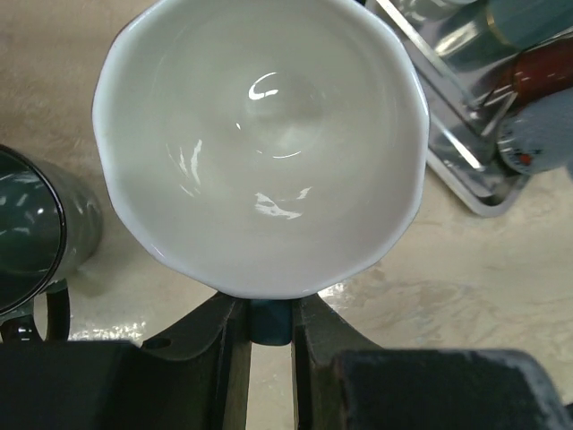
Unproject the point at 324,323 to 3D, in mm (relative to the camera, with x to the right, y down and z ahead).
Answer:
(8, 26, 87)

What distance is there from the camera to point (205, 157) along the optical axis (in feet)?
0.345

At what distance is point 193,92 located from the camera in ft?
0.324

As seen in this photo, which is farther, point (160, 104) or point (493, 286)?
point (493, 286)

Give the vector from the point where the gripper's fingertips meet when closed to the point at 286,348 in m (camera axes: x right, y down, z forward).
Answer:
(0.003, 0.087, 0.151)

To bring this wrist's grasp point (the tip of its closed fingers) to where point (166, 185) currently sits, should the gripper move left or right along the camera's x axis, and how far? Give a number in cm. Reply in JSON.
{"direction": "left", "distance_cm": 2.7}

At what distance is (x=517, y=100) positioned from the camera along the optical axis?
35.8 centimetres

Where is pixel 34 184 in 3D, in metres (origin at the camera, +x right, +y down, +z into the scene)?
(-0.179, -0.023, 0.240)

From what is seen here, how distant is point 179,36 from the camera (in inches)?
3.40

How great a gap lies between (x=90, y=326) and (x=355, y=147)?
249 mm

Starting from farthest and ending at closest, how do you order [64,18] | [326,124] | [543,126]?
[543,126] → [64,18] → [326,124]

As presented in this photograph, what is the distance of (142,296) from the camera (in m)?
0.267

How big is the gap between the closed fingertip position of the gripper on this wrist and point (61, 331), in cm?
15.9

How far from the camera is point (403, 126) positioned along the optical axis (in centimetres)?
9.4

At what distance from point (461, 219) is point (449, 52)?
16.3 centimetres

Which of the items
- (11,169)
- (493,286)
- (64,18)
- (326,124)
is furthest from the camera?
(493,286)

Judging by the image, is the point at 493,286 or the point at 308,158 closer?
the point at 308,158

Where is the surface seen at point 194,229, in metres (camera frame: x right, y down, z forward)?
(-0.028, 0.003, 0.099)

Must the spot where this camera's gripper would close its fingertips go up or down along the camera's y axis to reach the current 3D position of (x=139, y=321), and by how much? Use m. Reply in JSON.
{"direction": "down", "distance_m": 0.055}

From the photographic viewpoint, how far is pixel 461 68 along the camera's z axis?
0.339 metres

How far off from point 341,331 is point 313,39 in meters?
0.076

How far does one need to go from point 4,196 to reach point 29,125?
5.2 centimetres

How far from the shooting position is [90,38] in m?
0.253

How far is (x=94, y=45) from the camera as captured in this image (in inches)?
10.00

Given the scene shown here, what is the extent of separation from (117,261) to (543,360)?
440 millimetres

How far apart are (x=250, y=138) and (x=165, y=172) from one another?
29 mm

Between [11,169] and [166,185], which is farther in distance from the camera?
[11,169]
